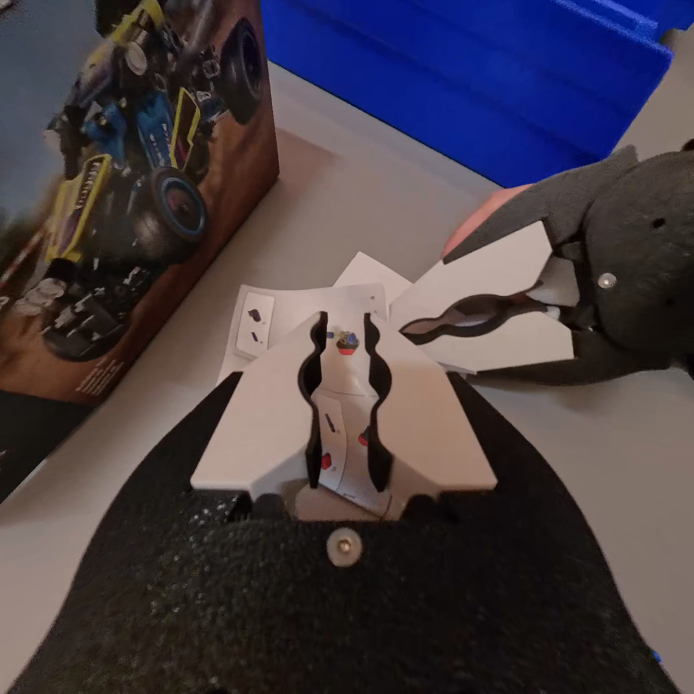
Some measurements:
Prompt: Say which is more distant from the camera: the set box at pixel (150, 188) or pixel (656, 597).
Response: Pixel (656, 597), I'd say.

Prompt: Say which is more distant from the camera: pixel (51, 506) or pixel (562, 189).
Response: Pixel (51, 506), I'd say.

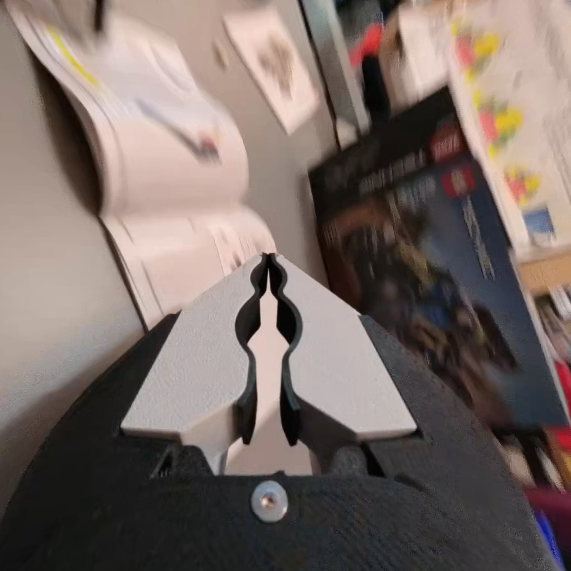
Prompt: Say which is more distant from the camera: the cardboard box at pixel (541, 73) or the booklet at pixel (170, 161).
Response: The cardboard box, I'd say.

Prompt: Say which is more distant from the camera: pixel (255, 546) or pixel (379, 415).
Response: Pixel (379, 415), I'd say.

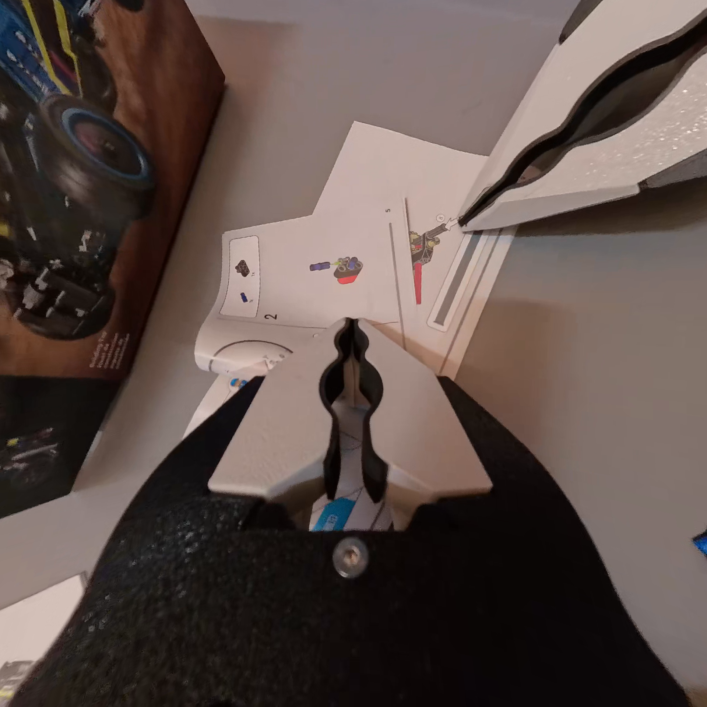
Prompt: Say which is more distant from the camera: pixel (425, 116) or pixel (640, 476).
Response: Pixel (425, 116), I'd say.

